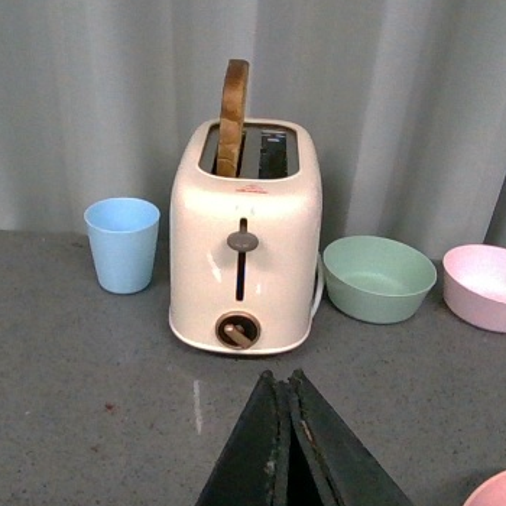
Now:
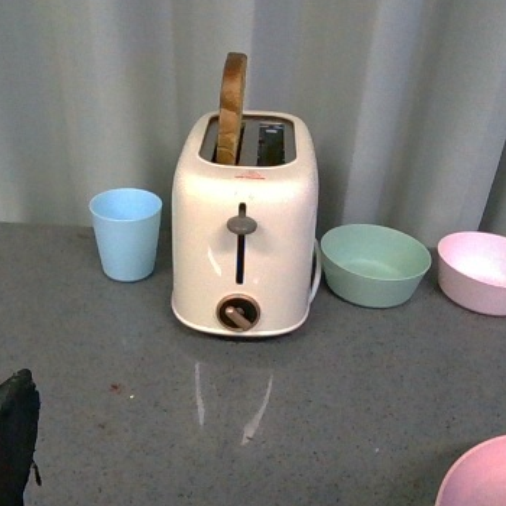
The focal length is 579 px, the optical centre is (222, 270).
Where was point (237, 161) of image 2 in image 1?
[238, 171]
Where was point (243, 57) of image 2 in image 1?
[245, 64]
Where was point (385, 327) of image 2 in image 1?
[389, 344]
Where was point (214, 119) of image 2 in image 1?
[215, 127]
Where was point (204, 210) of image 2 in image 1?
[204, 224]
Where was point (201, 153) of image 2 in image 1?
[201, 164]
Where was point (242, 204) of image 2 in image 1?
[243, 219]
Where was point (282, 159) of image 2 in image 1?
[285, 170]
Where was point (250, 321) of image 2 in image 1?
[250, 339]
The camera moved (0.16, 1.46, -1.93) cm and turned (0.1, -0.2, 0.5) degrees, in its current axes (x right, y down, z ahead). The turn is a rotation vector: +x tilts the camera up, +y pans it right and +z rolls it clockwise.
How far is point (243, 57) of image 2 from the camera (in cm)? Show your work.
In image 1: (245, 64)
Lens distortion: small
With the camera's turn undone = (245, 64) rotated by (-0.1, 0.2, -0.5) degrees = (245, 65)
Parallax in y = 65 − 57 = 8 px, too small to triangulate
Depth ≈ 52.1 cm
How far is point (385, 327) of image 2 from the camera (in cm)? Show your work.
In image 1: (389, 344)
Lens distortion: small
With the camera's turn undone = (389, 344) rotated by (-0.1, 0.2, -0.5) degrees = (392, 344)
Parallax in y = 344 − 327 = 17 px
Pixels from centre = 344 − 270 = 74 px
Depth = (focal length × move down − pixels from centre × move ahead) ÷ parallax = (579 × 1.46 − 74 × (-1.93)) ÷ 17 = (845.34 − (-142.82)) ÷ 17 = 988.16 ÷ 17 = 58.1 cm
